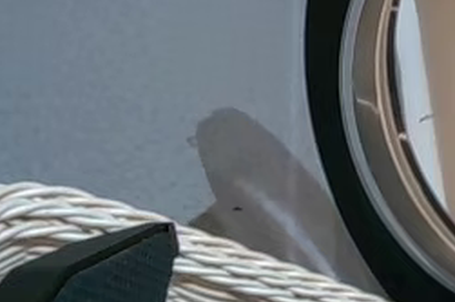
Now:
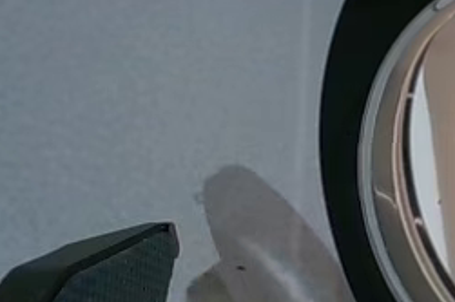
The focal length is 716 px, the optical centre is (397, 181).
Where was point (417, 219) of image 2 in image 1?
[402, 135]
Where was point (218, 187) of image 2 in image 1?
[212, 129]
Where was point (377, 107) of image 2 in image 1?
[357, 27]
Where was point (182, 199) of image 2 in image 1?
[175, 142]
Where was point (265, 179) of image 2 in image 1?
[259, 122]
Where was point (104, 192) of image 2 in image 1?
[96, 137]
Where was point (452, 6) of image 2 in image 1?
out of view
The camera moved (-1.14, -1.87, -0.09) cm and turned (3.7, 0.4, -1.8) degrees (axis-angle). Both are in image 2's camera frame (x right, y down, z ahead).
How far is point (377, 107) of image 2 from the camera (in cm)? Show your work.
Same point in image 1: (357, 27)
Lens distortion: small
Without the rotation = (357, 27) rotated by (-3.7, -0.4, 1.8) degrees = (357, 73)
Parallax in y = 73 − 107 = -34 px
Pixels from centre = 73 − 181 = -108 px
Depth = (focal length × move down − pixels from centre × move ahead) ÷ parallax = (716 × (-1.87) − (-108) × (-0.09)) ÷ (-34) = (-1338.92 − 9.72) ÷ (-34) = -1348.64 ÷ (-34) = 39.7 cm
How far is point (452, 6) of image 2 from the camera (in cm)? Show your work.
Same point in image 1: out of view, so can't triangulate
Estimated depth ≈ 36.9 cm
